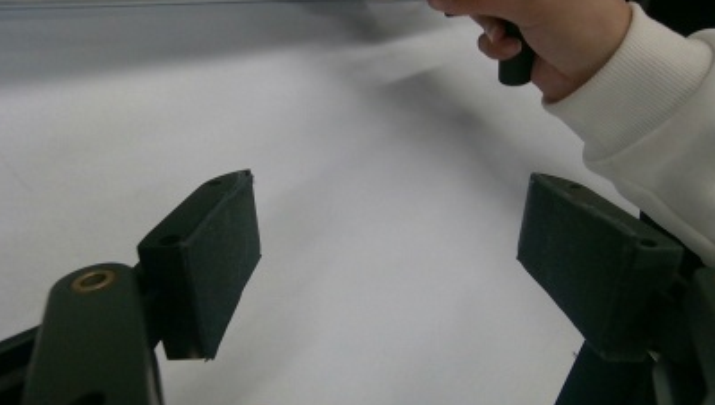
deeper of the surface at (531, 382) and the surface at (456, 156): surface at (456, 156)
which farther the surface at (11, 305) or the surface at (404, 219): surface at (404, 219)
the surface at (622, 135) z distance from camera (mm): 241
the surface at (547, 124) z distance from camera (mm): 403
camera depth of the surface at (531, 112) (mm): 399
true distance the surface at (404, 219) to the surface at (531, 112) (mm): 251
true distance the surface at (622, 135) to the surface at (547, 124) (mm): 169
